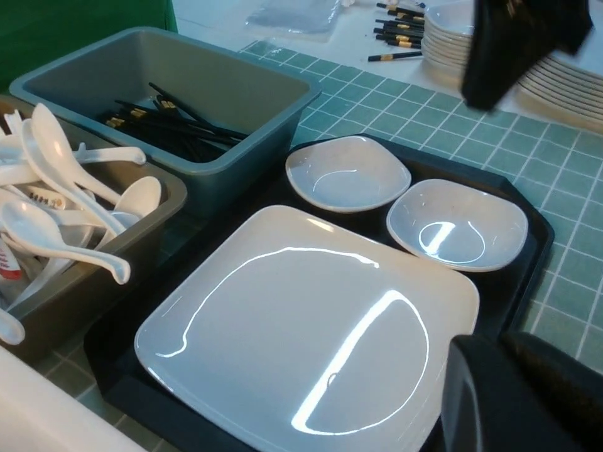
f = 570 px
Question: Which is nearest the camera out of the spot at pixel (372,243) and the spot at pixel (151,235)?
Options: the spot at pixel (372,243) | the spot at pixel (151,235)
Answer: the spot at pixel (151,235)

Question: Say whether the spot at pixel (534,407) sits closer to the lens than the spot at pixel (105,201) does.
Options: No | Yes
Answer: Yes

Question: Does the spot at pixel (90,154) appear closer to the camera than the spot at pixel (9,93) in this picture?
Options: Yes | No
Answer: Yes

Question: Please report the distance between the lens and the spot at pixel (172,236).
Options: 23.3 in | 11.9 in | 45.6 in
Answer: 23.3 in

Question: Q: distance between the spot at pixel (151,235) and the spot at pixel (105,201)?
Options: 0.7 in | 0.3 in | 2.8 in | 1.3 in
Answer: 2.8 in

